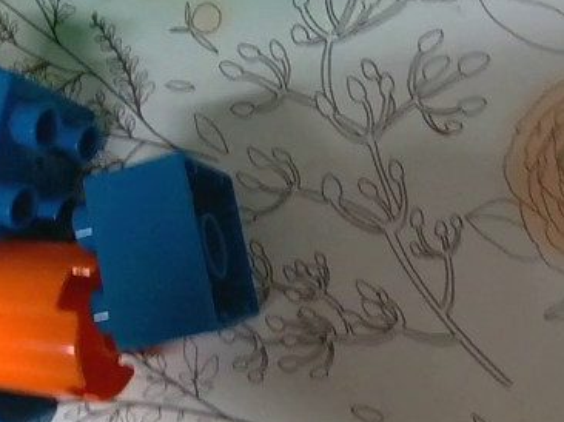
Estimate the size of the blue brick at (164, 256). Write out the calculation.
True span ≈ 3.1 cm
Edge pixels: (142, 161), (183, 335)
Apparent span = √((183 − 142)² + (335 − 161)²) = 179 px
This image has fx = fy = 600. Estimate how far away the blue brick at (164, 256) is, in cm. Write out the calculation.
Depth = focal length × true span / apparent span = 600 × 3.1 / 179 = 10.4 cm
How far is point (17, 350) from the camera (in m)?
0.113
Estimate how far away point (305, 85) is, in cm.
12.8
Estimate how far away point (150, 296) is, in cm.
10.3
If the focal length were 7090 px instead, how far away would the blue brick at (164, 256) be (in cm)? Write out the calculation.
Depth = focal length × true span / apparent span = 7090 × 3.1 / 179 = 122.8 cm
